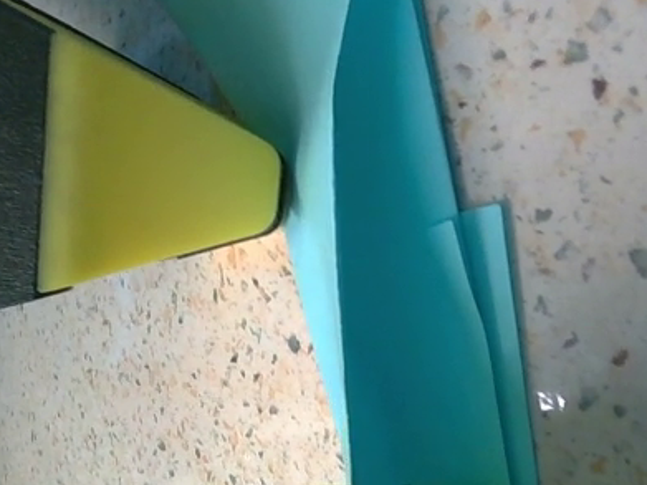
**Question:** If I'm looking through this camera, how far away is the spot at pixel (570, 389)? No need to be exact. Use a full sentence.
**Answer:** The spot at pixel (570, 389) is at a depth of 79 millimetres.

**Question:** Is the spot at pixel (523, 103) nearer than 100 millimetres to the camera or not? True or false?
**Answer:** true

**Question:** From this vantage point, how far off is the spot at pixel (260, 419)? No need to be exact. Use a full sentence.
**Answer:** The distance between the camera and the spot at pixel (260, 419) comes out to 135 millimetres.

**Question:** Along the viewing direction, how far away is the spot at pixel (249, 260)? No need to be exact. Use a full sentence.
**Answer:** The z-distance from the camera to the spot at pixel (249, 260) is 137 millimetres.

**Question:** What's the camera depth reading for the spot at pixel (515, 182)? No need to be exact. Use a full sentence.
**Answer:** In this image, the depth of the spot at pixel (515, 182) is roughly 85 millimetres.

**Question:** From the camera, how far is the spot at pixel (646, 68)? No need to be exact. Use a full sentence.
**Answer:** The spot at pixel (646, 68) has a depth from the camera of 71 millimetres.

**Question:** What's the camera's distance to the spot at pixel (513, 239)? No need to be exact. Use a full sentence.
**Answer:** The camera sees the spot at pixel (513, 239) at a depth of 85 millimetres.

